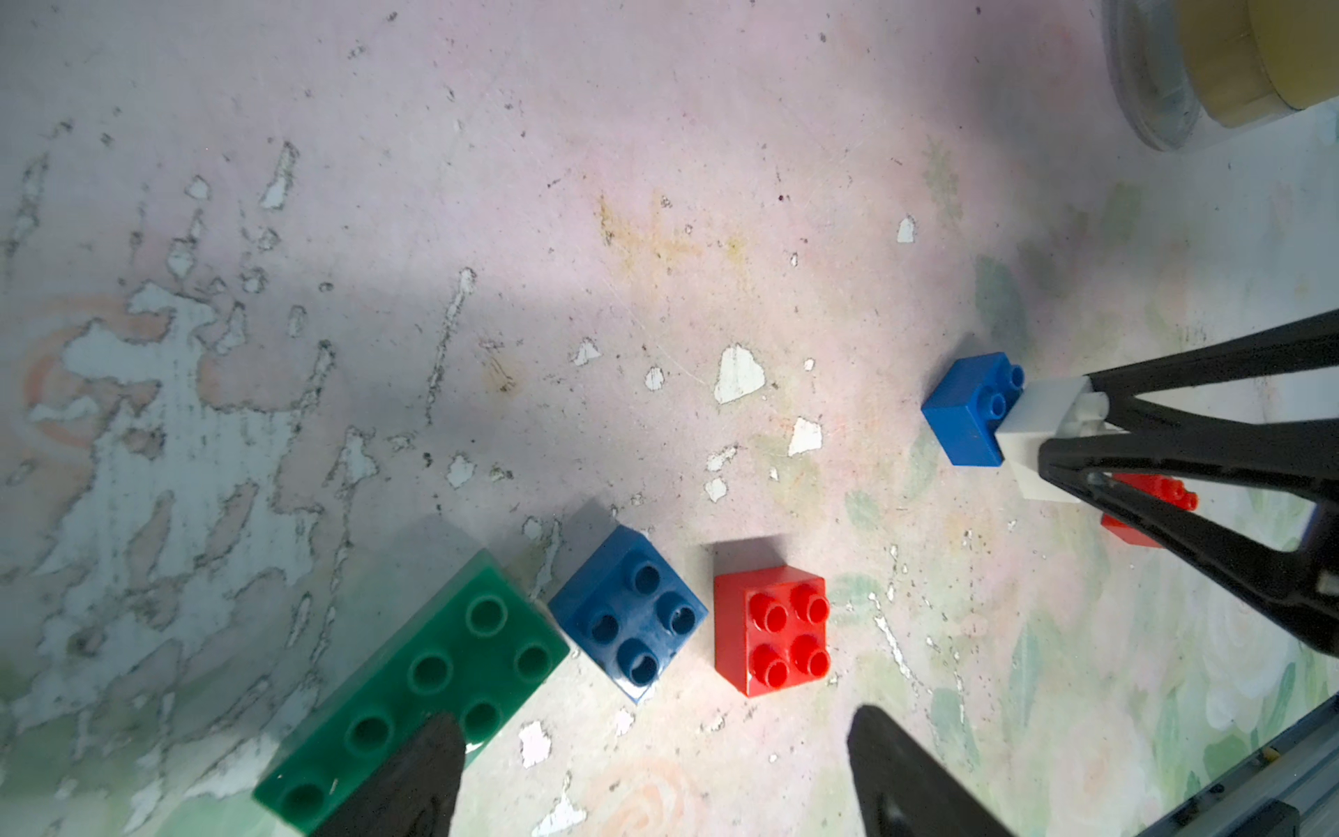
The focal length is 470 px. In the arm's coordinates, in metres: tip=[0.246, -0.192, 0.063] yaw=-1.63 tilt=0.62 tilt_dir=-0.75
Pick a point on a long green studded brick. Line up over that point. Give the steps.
Long green studded brick: at (476, 649)
Where the gripper would land: (608, 655)
Gap right in the image ≈ -0.032 m
Gap up in the image ≈ 0.007 m
Image right, in the arm's axes = (cos(yaw), sin(yaw)) = (cos(-1.63), sin(-1.63)) = (-0.059, -0.998)
Image up, in the arm's axes = (-sin(yaw), cos(yaw)) = (0.998, -0.059)
Move = gap right × image right + gap up × image up = -0.032 × (-0.059, -0.998) + 0.007 × (0.998, -0.059) = (0.009, 0.032) m
New position = tip + move = (0.246, -0.192) + (0.009, 0.032) = (0.255, -0.160) m
Distance to move = √(0.009² + 0.032²) = 0.033 m
Lined up to begin with (within 0.02 m)? 0.033 ≥ 0.02, so no
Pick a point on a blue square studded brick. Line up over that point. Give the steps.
Blue square studded brick: at (625, 608)
Where the gripper would land: (608, 655)
Gap right in the image ≈ 0.005 m
Gap up in the image ≈ 0.010 m
Image right, in the arm's axes = (cos(yaw), sin(yaw)) = (cos(-1.63), sin(-1.63)) = (-0.059, -0.998)
Image up, in the arm's axes = (-sin(yaw), cos(yaw)) = (0.998, -0.059)
Move = gap right × image right + gap up × image up = 0.005 × (-0.059, -0.998) + 0.010 × (0.998, -0.059) = (0.010, -0.006) m
New position = tip + move = (0.246, -0.192) + (0.010, -0.006) = (0.256, -0.198) m
Distance to move = √(0.010² + (-0.006)²) = 0.012 m
Lined up to begin with (within 0.02 m)? 0.012 < 0.02, so yes
